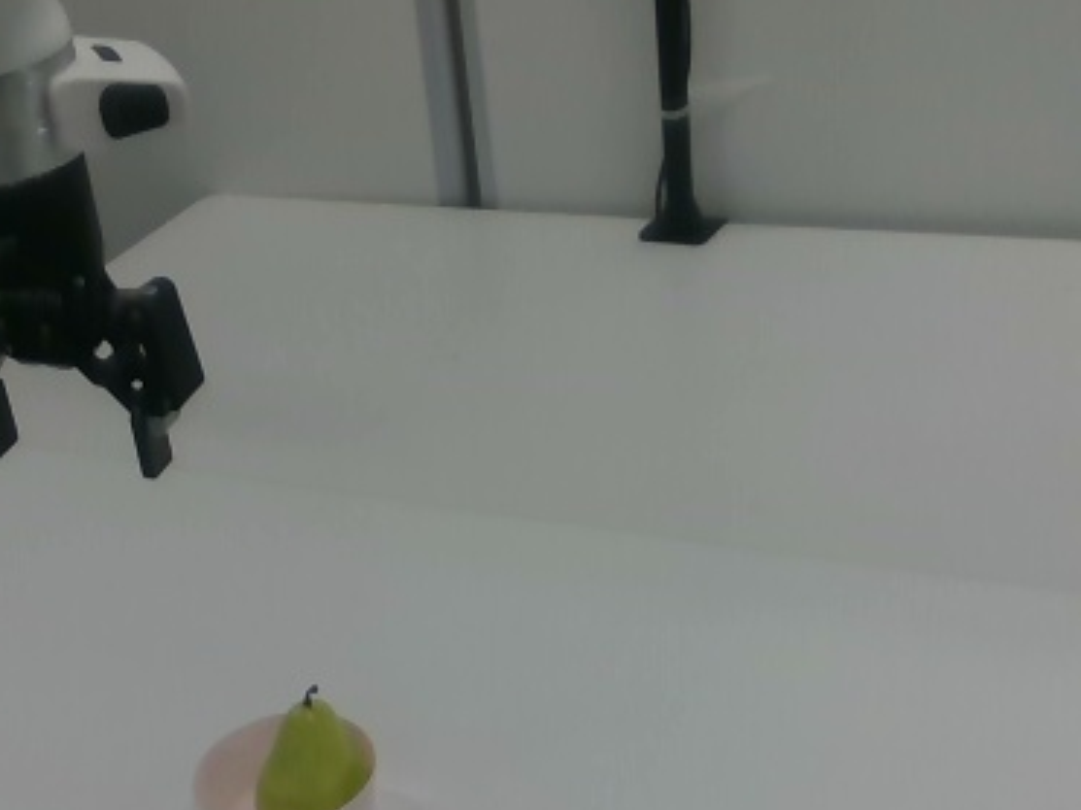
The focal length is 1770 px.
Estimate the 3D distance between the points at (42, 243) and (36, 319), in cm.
5.5
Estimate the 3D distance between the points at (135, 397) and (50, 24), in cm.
18.0
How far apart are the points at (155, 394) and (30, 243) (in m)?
0.095
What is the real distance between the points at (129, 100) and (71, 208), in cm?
5.7
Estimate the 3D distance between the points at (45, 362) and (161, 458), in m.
0.074
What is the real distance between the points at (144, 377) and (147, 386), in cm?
1.3
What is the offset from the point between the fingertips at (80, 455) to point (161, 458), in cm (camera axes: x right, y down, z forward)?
4.7, 0.4, -2.9
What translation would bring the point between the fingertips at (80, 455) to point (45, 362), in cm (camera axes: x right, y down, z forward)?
-0.8, -4.2, -4.6
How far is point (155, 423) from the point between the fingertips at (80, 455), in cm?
6.4
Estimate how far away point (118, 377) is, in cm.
86.1
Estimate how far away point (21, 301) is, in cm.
85.5
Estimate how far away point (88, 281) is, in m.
0.838
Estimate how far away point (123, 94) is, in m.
0.797
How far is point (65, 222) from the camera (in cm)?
81.5
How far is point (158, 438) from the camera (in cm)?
88.4
